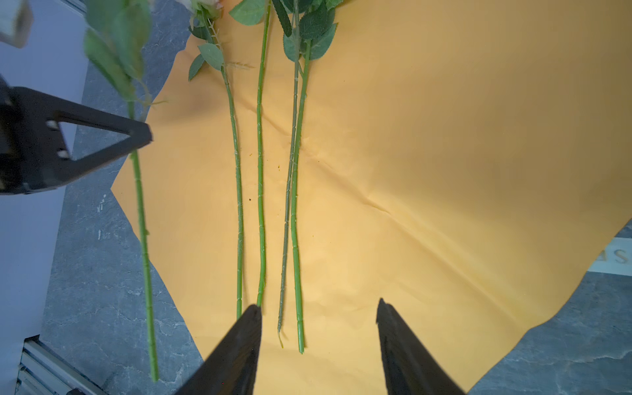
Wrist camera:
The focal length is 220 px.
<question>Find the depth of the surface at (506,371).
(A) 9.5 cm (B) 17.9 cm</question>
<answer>(B)</answer>
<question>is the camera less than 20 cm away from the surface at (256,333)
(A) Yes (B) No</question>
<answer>(A)</answer>
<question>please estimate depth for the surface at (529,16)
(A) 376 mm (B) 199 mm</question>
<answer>(B)</answer>
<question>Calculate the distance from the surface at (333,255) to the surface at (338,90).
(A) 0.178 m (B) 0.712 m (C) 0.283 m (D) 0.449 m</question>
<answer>(A)</answer>
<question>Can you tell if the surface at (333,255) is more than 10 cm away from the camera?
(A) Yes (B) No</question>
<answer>(A)</answer>
